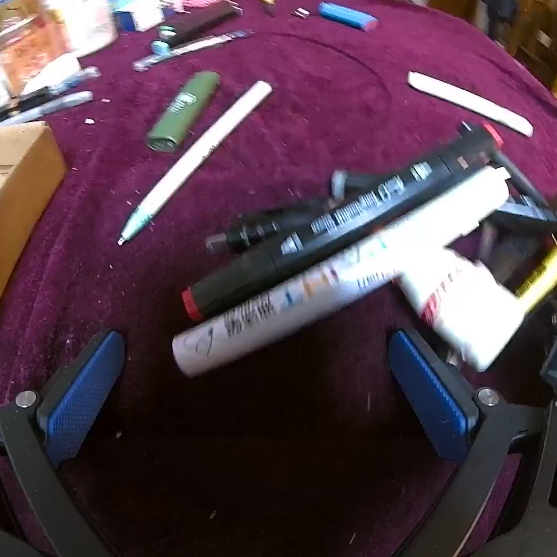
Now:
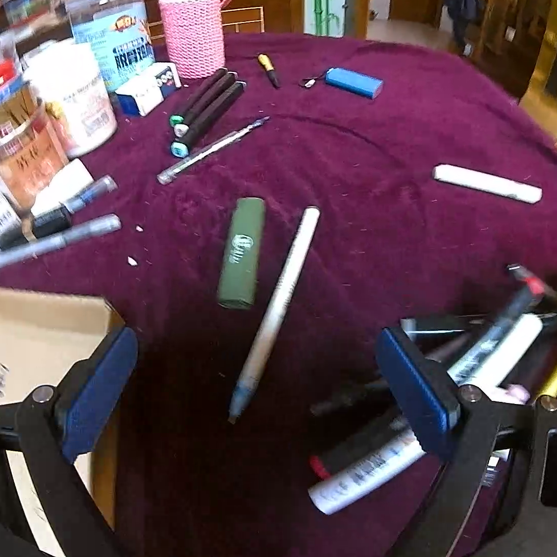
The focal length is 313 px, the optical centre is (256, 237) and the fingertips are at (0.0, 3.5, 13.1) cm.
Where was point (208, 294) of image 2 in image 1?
[143, 140]
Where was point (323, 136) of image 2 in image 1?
[303, 48]
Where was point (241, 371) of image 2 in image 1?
[147, 200]
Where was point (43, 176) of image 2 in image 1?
[37, 66]
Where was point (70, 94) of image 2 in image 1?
[74, 3]
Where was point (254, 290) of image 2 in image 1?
[184, 136]
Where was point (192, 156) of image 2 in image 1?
[171, 52]
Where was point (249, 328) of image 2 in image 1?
[169, 166]
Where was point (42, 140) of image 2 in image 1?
[42, 35]
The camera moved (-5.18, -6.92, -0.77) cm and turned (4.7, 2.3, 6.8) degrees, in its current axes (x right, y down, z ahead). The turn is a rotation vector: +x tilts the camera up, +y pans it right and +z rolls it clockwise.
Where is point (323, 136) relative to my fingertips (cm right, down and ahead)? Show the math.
Match in image 1: (303, 48)
Lens distortion: too large to triangulate
Depth by eye: about 28.2 cm
Right of the camera: about 6.3 cm
Down from the camera: about -9.6 cm
Offset = (right, down, depth) - fingertips = (6.3, -9.6, 28.2) - (0.0, 3.5, 13.1) = (6.3, -13.1, 15.1) cm
Between the fingers? no
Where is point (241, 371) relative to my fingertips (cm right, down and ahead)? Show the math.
Match in image 1: (147, 200)
Lens distortion: too large to triangulate
Depth by eye: about 15.4 cm
Right of the camera: about -0.8 cm
Down from the camera: about 7.0 cm
Offset = (right, down, depth) - fingertips = (-0.8, 7.0, 15.4) - (0.0, 3.5, 13.1) = (-0.8, 3.5, 2.3) cm
Between the fingers? no
